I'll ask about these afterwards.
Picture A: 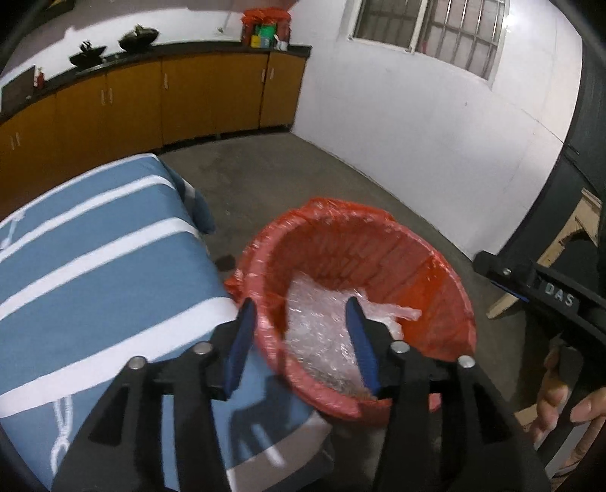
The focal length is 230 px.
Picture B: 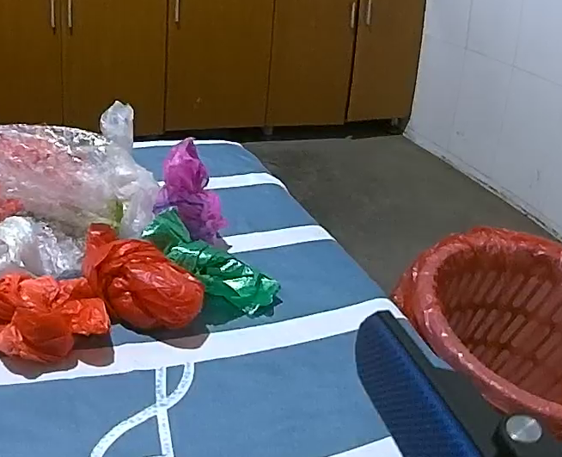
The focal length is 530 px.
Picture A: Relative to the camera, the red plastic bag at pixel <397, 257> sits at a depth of 0.343 m.
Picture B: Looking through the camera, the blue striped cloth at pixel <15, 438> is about 0.261 m away.
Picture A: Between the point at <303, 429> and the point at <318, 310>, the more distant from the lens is the point at <318, 310>.
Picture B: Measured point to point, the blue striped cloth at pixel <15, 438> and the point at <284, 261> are 0.280 m apart.
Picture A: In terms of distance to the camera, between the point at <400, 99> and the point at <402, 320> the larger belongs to the point at <400, 99>.
